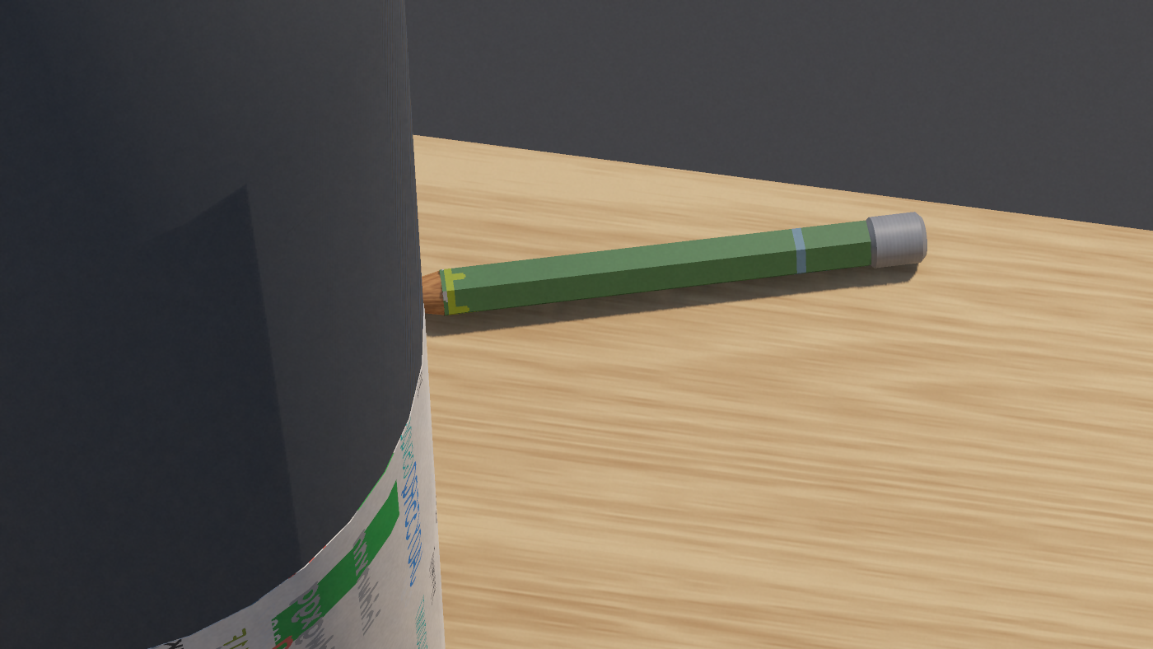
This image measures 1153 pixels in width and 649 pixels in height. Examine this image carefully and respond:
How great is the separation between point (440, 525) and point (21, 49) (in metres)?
0.268

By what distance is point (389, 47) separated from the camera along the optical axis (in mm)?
292

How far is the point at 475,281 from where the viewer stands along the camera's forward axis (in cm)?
53.3

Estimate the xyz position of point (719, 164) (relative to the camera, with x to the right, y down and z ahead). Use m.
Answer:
(0.069, -0.077, 1.416)

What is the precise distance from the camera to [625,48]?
1.453 metres

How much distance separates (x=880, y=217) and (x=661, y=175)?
43 mm

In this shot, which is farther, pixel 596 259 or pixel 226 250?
pixel 596 259

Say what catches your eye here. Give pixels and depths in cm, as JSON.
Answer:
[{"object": "pencil", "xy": [677, 265], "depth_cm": 53.6}]

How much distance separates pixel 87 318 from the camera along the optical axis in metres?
0.275

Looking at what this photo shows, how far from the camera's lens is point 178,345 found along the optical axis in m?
0.286

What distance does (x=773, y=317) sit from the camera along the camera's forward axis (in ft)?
1.772

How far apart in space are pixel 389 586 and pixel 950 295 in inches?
7.94

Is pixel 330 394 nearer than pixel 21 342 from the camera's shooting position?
No

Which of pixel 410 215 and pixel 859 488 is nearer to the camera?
pixel 410 215

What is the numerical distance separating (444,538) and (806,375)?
0.239 feet

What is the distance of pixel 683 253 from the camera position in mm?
537

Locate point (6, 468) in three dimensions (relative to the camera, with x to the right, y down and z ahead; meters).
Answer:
(-0.057, 0.014, 0.293)

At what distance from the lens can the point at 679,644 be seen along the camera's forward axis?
0.505 meters
